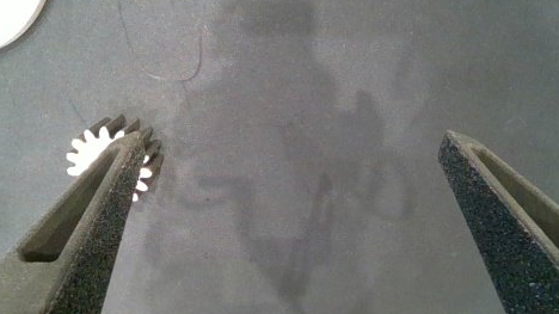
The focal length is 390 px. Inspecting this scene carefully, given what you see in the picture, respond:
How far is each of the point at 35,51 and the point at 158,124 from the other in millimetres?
85

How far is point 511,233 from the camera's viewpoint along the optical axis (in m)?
0.091

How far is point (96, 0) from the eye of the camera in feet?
0.716

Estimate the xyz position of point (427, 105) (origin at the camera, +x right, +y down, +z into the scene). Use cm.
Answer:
(9.1, -3.2, 24.7)

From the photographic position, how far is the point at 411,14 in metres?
0.228

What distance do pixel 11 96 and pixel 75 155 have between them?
0.067 m

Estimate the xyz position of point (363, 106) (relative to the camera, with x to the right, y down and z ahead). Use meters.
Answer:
(0.052, -0.031, 0.245)

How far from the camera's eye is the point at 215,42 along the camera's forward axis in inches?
9.00

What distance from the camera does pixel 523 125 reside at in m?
0.253

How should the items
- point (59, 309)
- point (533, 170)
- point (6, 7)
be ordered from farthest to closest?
1. point (533, 170)
2. point (6, 7)
3. point (59, 309)

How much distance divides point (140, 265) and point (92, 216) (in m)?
0.215

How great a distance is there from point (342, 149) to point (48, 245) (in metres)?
0.199

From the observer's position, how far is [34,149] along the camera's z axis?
0.247 meters

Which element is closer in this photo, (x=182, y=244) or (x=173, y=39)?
(x=173, y=39)

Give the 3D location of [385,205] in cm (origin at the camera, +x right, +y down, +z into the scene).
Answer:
(7.1, 3.4, 26.9)

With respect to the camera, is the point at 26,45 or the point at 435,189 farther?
the point at 435,189

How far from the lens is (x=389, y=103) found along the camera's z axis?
245 millimetres

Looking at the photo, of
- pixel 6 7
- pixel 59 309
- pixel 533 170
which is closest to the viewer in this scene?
pixel 59 309

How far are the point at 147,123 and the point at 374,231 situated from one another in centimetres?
17.0

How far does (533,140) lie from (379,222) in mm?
110

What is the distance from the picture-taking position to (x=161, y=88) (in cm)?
23.7

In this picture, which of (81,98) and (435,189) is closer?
(81,98)

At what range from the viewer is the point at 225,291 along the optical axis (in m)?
0.289
